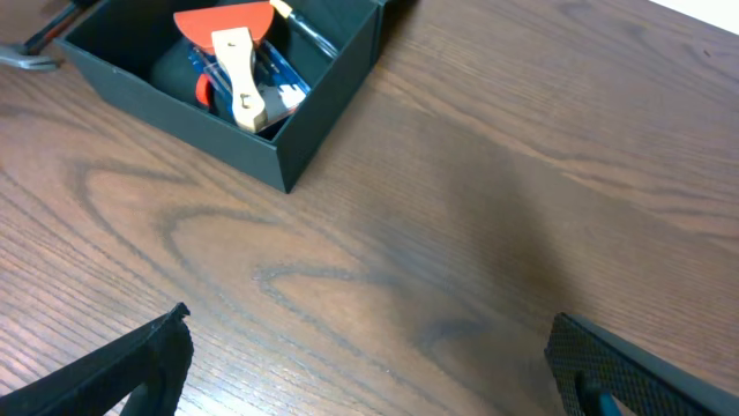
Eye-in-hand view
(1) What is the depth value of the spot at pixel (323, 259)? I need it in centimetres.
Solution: Estimated at 31.8cm.
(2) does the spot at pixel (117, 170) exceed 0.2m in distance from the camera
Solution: Yep.
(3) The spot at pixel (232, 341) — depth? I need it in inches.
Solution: I'd say 11.2in.
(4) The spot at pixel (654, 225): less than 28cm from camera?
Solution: Nope.
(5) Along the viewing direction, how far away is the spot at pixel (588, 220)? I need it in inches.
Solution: Maybe 14.2in.
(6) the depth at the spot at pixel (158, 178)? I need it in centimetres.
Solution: Maybe 33.2cm.
